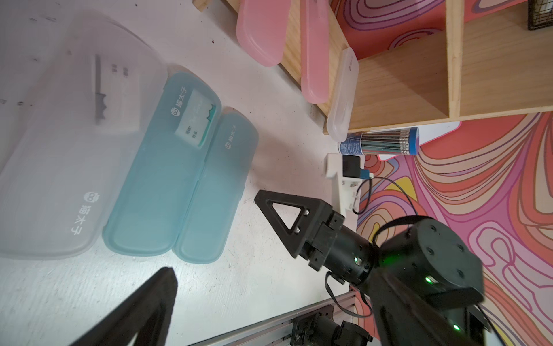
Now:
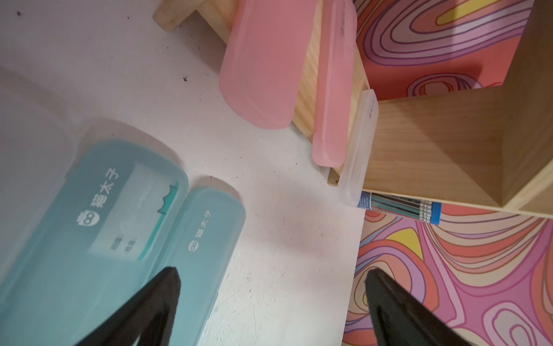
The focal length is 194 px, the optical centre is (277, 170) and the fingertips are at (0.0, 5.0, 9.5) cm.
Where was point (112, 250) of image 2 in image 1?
[186, 134]
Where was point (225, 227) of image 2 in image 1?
[246, 139]
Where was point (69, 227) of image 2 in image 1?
[167, 114]
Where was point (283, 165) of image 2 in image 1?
[283, 111]
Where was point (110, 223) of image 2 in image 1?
[184, 118]
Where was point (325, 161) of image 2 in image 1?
[311, 97]
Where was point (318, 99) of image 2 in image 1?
[302, 51]
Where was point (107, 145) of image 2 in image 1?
[179, 74]
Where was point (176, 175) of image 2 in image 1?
[214, 100]
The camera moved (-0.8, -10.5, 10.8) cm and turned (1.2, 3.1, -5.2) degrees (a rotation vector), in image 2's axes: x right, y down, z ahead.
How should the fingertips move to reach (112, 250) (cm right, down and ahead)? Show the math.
In image 1: (186, 134)
Lens distortion: small
Corrected for the turn = (186, 134) rotated by (-1.2, -3.1, 5.2) degrees = (177, 129)
Parallax in y = 129 - 250 = -121 px
Pixels from centre = 129 - 170 = -41 px
Depth = (focal length * move down - pixels from centre * move ahead) / parallax = (194 * (-10.5) - (-41) * 10.8) / (-121) = (-2037 - (-442.8)) / (-121) = -1594.2 / (-121) = 13.2 cm
Right of the camera ≈ -11.3 cm
Down from the camera ≈ 5.1 cm
From the fingertips = (right, down, depth) - fingertips = (-11.3, 5.1, 13.2) - (0.0, 5.0, 9.5) = (-11.3, 0.1, 3.7) cm
Between the fingers? no
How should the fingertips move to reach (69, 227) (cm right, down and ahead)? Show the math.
In image 1: (167, 114)
Lens distortion: small, but non-square pixels can throw off triangulation
Depth by eye ≈ 12.5 cm
Right of the camera ≈ -13.5 cm
Down from the camera ≈ 3.4 cm
From the fingertips = (right, down, depth) - fingertips = (-13.5, 3.4, 12.5) - (0.0, 5.0, 9.5) = (-13.5, -1.6, 3.0) cm
Between the fingers? no
